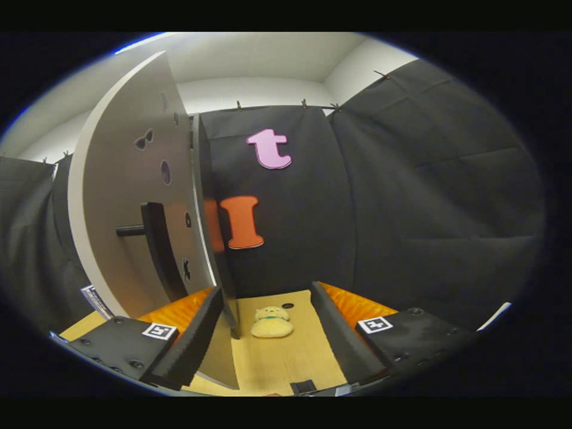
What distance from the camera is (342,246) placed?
934 mm

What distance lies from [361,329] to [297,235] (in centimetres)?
82.7

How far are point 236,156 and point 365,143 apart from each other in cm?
62.2

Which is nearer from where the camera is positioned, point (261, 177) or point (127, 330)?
point (127, 330)

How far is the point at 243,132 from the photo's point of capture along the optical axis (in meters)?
0.876

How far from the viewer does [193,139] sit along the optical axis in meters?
0.435

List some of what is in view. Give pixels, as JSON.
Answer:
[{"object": "small plush toy", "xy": [271, 322]}, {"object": "open cabinet door", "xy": [133, 196]}]

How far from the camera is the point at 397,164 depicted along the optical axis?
2.388ft

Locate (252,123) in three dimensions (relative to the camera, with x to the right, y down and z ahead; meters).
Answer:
(-0.157, -0.534, 0.887)

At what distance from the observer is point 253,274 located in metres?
0.870

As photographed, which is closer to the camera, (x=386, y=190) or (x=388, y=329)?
(x=388, y=329)

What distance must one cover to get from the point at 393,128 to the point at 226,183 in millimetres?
814

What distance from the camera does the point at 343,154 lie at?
94.6 centimetres

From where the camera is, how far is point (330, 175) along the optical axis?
36.61 inches

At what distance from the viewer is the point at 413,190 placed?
68.6cm

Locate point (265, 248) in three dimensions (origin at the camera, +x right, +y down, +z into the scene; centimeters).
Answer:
(-9.3, 17.7, 87.9)

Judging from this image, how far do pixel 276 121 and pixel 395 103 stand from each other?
1.998ft
